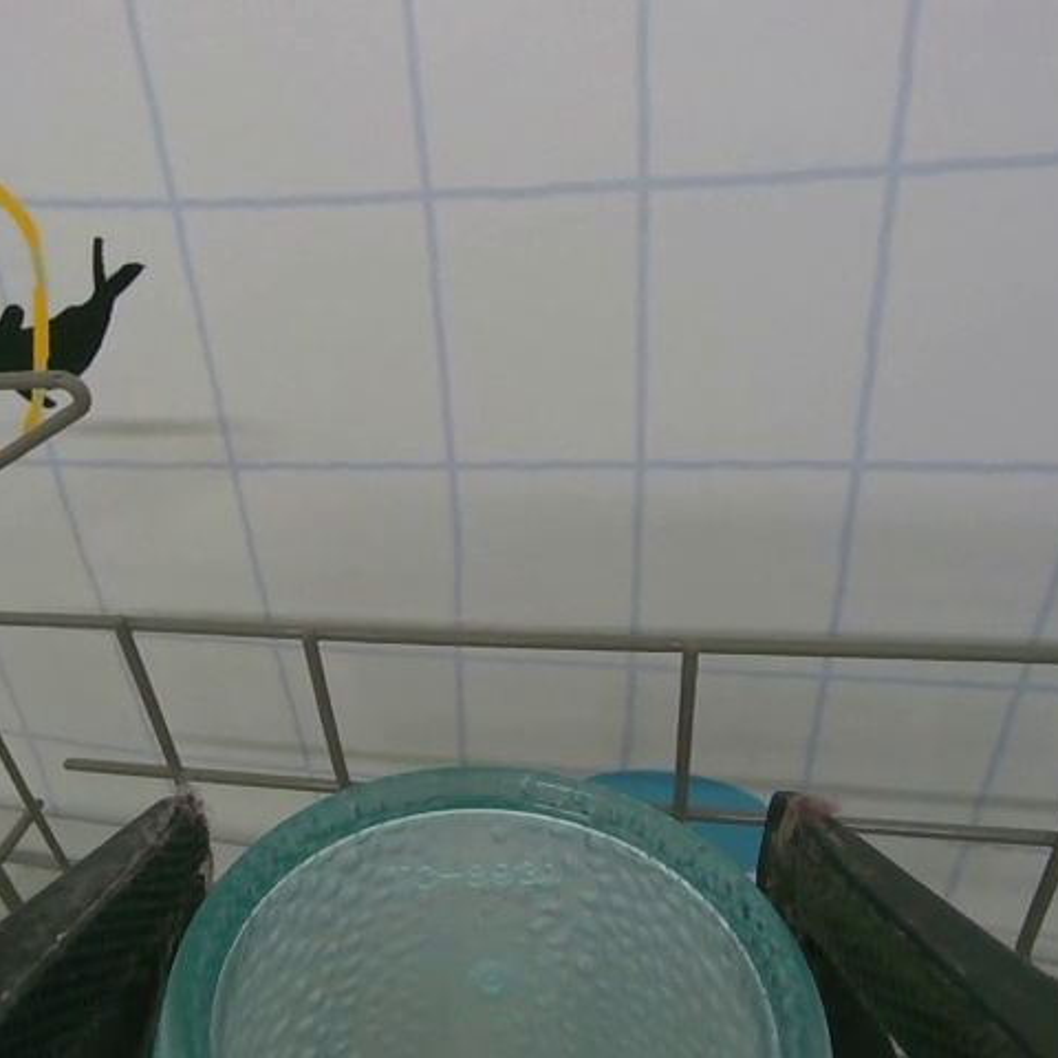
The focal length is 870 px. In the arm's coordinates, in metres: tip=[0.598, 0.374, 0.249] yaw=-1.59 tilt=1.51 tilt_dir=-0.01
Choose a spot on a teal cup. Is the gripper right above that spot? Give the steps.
Teal cup: pixel (488, 937)
Where the gripper would land: (480, 845)
Error right in the image ≈ 0.000 m
Error up in the image ≈ -0.011 m
Image right, in the arm's axes = (cos(yaw), sin(yaw)) = (cos(-1.59), sin(-1.59)) = (-0.019, -1.000)
Image up, in the arm's axes = (-sin(yaw), cos(yaw)) = (1.000, -0.019)
Move = error right × image right + error up × image up = 0.000 × (-0.019, -1.000) + (-0.011) × (1.000, -0.019) = (-0.011, 0.000) m
Target = tip + move = (0.598, 0.374) + (-0.011, 0.000) = (0.587, 0.374) m
Distance to move = √((-0.011)² + 0.000²) = 0.011 m
Lined up (within 0.02 m)? 0.011 < 0.02, so yes
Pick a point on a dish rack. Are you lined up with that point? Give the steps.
Dish rack: pixel (477, 642)
Where the gripper would land: (480, 845)
Error right in the image ≈ -0.012 m
Error up in the image ≈ 0.190 m
Image right, in the arm's axes = (cos(yaw), sin(yaw)) = (cos(-1.59), sin(-1.59)) = (-0.019, -1.000)
Image up, in the arm's axes = (-sin(yaw), cos(yaw)) = (1.000, -0.019)
Move = error right × image right + error up × image up = -0.012 × (-0.019, -1.000) + 0.190 × (1.000, -0.019) = (0.190, 0.008) m
Target = tip + move = (0.598, 0.374) + (0.190, 0.008) = (0.788, 0.382) m
Distance to move = √(0.190² + 0.008²) = 0.190 m
Lined up (within 0.02 m)? 0.190 ≥ 0.02, so no
